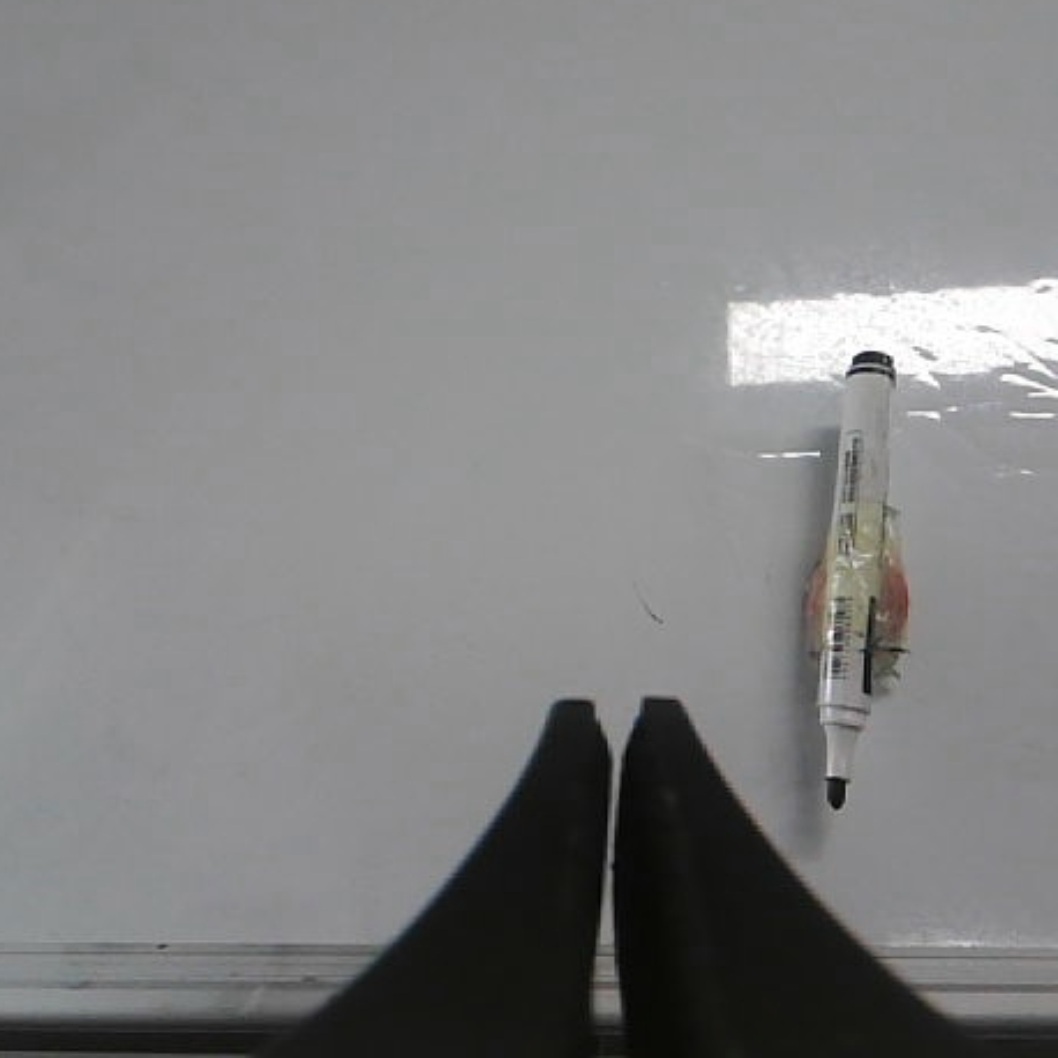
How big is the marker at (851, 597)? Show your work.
Real size ≈ 13.9 cm
Edges: (838, 807), (867, 351)
Apparent size = √((867 - 838)² + (807 - 351)²) = 457 px
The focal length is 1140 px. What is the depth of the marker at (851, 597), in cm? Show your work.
Depth = focal length · real size / apparent size = 1140 · 13.9 / 457 = 34.7 cm
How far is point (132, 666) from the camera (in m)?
0.342
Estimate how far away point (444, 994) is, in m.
0.066
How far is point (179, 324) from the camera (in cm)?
39.7
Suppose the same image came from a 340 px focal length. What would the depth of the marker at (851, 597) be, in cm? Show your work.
Depth = focal length · real size / apparent size = 340 · 13.9 / 457 = 10.3 cm
